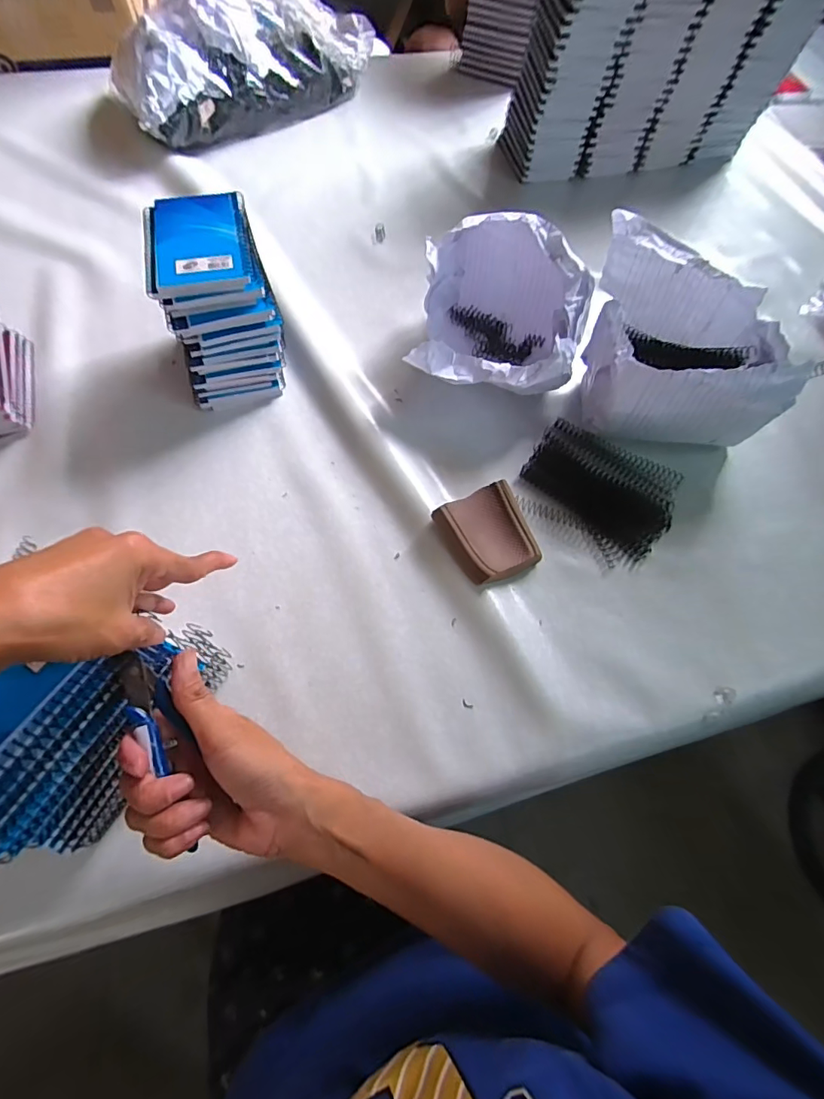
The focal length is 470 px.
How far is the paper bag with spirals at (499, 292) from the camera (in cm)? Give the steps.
Edge pixels: (523, 212), (491, 385)
Actual size: about 19.8 cm
Size in pixels = sqrt((523 - 491)^2 + (385 - 212)^2) = 176 px
Depth = focal length * actual size / size in pixels = 470 * 19.8 / 176 = 52.9 cm
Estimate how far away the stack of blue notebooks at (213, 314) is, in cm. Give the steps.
Edge pixels: (175, 197), (243, 401)
Actual size: about 23.0 cm
Size in pixels = sqrt((243 - 175)^2 + (401 - 197)^2) = 215 px
Depth = focal length * actual size / size in pixels = 470 * 23.0 / 215 = 50.3 cm
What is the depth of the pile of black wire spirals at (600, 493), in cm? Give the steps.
Edge pixels: (536, 445), (664, 535)
Actual size: about 16.7 cm
Size in pixels = sqrt((664 - 536)^2 + (535 - 445)^2) = 156 px
Depth = focal length * actual size / size in pixels = 470 * 16.7 / 156 = 50.3 cm
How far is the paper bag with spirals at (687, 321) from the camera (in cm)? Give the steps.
Edge pixels: (584, 363), (823, 363)
Actual size: about 26.2 cm
Size in pixels = 823 - 584 = 239 px
Depth = focal length * actual size / size in pixels = 470 * 26.2 / 239 = 51.5 cm
